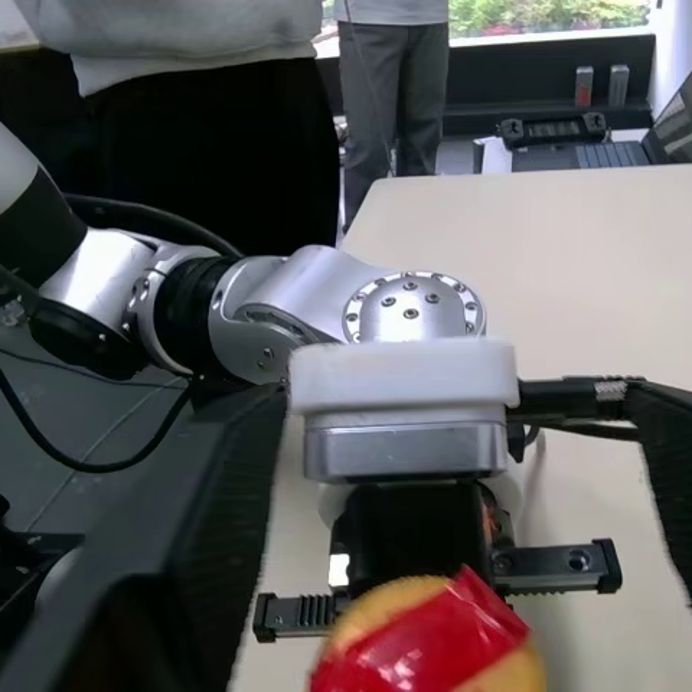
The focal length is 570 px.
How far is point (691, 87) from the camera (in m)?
0.97
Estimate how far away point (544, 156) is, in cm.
102.9
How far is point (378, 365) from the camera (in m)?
0.12
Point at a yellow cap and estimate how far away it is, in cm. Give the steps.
Pixel: (430, 640)
Endpoints: (335, 629), (529, 629)
Span in pixels = 529 - 335 = 194 px
Real span ≈ 3.0 cm
Depth = focal length × real span / span in pixels = 570 × 3.0 / 194 = 8.8 cm
